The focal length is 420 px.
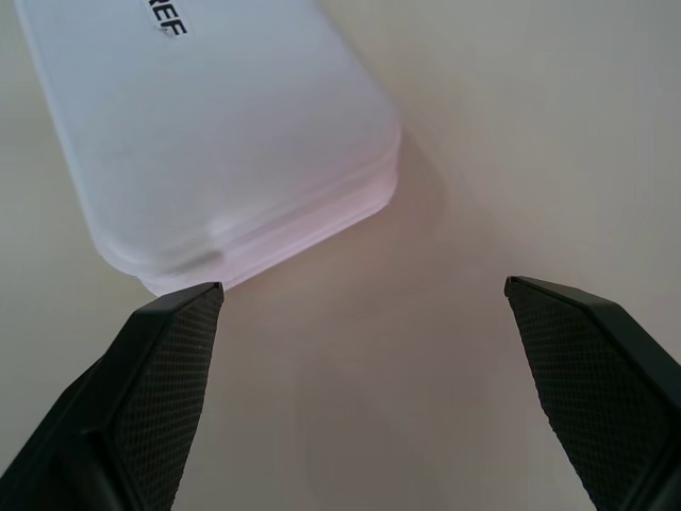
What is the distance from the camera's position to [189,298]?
0.081 m

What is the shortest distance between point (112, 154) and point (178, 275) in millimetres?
36

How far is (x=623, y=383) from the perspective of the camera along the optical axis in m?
0.062

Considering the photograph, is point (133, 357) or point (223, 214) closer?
point (133, 357)

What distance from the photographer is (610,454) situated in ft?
0.214

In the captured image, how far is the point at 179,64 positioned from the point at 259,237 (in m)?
0.056

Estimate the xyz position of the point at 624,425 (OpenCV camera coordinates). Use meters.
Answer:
(0.043, 0.025, 0.062)

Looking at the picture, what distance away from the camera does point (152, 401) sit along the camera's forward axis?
0.209 feet

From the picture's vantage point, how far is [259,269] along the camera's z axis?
122 millimetres

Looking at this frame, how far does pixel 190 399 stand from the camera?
79 mm

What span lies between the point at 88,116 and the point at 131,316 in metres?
0.071

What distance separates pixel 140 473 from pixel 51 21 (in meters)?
0.135

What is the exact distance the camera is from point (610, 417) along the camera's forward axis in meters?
0.065

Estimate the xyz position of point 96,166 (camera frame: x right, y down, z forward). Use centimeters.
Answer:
(-6.1, -2.3, 10.6)

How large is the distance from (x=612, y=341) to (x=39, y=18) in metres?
0.171

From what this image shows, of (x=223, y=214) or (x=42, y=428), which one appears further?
(x=223, y=214)

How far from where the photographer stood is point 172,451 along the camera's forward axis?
2.75 inches

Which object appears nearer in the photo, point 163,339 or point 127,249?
point 163,339

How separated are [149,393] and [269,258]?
2.50 inches

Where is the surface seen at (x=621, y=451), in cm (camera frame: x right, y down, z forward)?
(4.3, 3.0, 6.3)

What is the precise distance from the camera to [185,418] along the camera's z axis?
75mm
